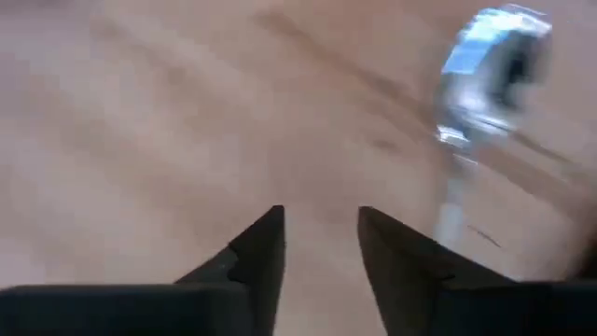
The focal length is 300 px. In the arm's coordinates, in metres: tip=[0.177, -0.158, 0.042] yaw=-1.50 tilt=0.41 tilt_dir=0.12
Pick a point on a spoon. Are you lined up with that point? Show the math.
Spoon: at (485, 84)
Spot straight below the gripper: (319, 208)
Gap right in the picture ≈ 0.078 m
Gap up in the picture ≈ 0.060 m
Picture right, in the arm's axes = (cos(yaw), sin(yaw)) = (cos(-1.50), sin(-1.50)) = (0.071, -0.997)
Picture up, in the arm's axes = (-sin(yaw), cos(yaw)) = (0.997, 0.071)
Move = gap right * picture right + gap up * picture up = 0.078 * (0.071, -0.997) + 0.060 * (0.997, 0.071) = (0.065, -0.074) m
Goal = tip + move = (0.177, -0.158) + (0.065, -0.074) = (0.242, -0.232) m
Length of the move = sqrt(0.065^2 + (-0.074)^2) = 0.098 m
Lined up (within 0.02 m)? 0.098 >= 0.02, so no
